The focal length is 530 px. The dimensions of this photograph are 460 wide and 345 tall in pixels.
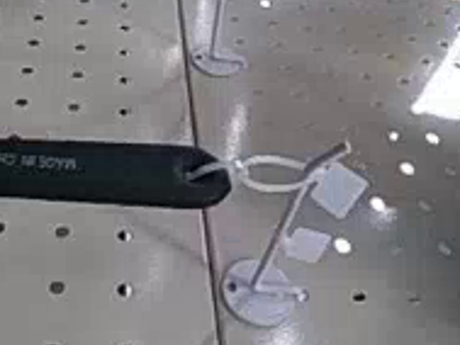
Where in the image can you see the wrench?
(23,171)

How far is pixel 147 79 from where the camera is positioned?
326mm

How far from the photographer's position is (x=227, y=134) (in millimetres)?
309

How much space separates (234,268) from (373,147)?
0.137 metres

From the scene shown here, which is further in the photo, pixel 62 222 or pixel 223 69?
pixel 223 69

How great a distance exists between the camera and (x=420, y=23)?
460mm

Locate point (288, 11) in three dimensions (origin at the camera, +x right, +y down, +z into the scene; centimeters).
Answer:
(4.4, -12.7, 42.3)

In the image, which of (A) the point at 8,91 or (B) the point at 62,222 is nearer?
(B) the point at 62,222

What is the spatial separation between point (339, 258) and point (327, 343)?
0.048 metres

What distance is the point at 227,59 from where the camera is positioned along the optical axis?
1.160ft

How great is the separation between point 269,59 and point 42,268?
0.723 ft

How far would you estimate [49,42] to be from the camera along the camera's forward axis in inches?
12.85

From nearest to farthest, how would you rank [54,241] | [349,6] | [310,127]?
[54,241] → [310,127] → [349,6]

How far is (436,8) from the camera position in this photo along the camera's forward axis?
1.594 feet

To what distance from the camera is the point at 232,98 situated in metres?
0.333

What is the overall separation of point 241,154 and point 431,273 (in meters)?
0.116

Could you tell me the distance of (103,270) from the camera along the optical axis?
0.228 meters

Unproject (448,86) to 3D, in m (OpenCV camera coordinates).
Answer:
(0.158, -0.063, 0.404)
